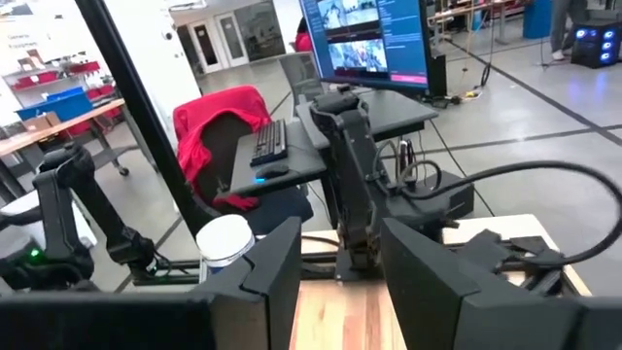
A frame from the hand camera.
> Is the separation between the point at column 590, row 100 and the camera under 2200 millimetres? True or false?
false
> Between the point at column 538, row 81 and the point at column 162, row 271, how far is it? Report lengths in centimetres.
roughly 454 centimetres
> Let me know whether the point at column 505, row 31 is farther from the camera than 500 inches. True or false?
false
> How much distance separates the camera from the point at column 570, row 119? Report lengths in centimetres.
roughly 286 centimetres
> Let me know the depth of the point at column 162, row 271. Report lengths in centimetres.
roughly 89 centimetres
